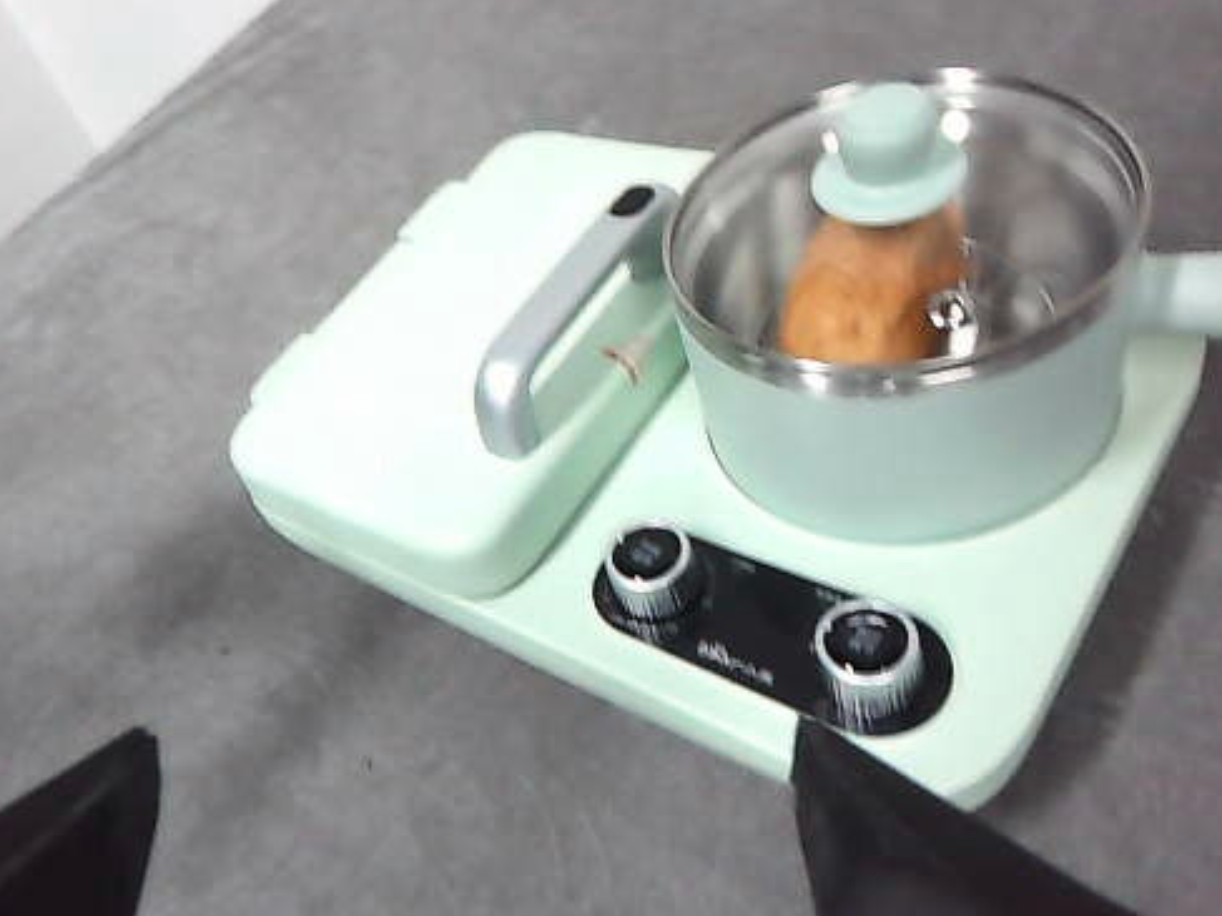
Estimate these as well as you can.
Trimming one side off the image so that the orange-brown potato is cut out, which side goes, the left or right?
right

After flipping this image so left swaps with right, is the orange-brown potato on the right or left?
left

